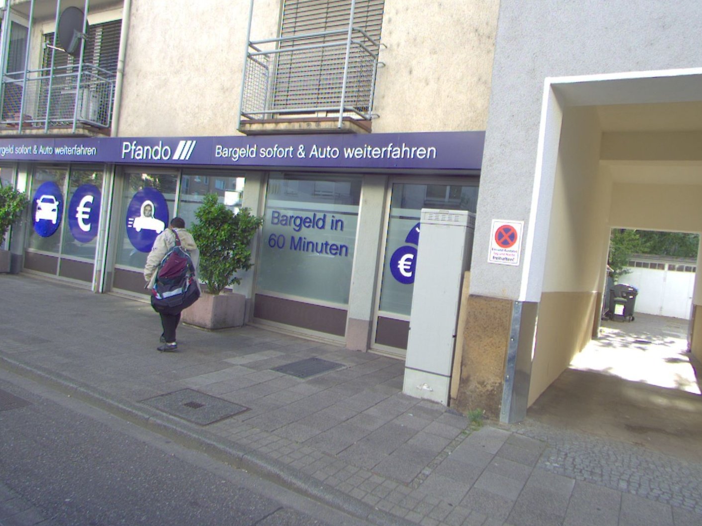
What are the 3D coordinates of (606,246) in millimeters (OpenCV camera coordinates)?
(7130, -461, 13377)

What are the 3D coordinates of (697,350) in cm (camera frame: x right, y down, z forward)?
(830, 200, 1131)

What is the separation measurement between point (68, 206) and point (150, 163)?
3416 mm

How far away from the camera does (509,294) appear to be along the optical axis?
4531 millimetres

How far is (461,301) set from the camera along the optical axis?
4820mm

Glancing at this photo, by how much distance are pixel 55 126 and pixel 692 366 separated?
44.2ft

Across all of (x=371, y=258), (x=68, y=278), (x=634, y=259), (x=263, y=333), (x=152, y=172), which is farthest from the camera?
(x=634, y=259)

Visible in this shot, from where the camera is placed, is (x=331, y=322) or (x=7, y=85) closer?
(x=331, y=322)

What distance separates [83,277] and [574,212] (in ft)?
30.9

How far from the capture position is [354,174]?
697 cm

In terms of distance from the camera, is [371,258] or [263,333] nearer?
[371,258]

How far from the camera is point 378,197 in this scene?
6.88 m

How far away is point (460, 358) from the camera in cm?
472

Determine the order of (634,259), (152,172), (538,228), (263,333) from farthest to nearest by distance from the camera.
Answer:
(634,259)
(152,172)
(263,333)
(538,228)

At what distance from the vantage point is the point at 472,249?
4955mm

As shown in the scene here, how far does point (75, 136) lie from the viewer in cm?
974

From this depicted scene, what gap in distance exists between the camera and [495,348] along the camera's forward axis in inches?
178

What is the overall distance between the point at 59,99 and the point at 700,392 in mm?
12336

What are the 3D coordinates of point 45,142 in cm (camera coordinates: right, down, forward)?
(-618, -236, 1036)

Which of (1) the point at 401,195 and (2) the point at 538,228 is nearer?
(2) the point at 538,228

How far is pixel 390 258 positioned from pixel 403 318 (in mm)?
886

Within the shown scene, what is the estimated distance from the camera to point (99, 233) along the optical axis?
9.91 metres

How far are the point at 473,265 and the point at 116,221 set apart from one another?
7733 mm
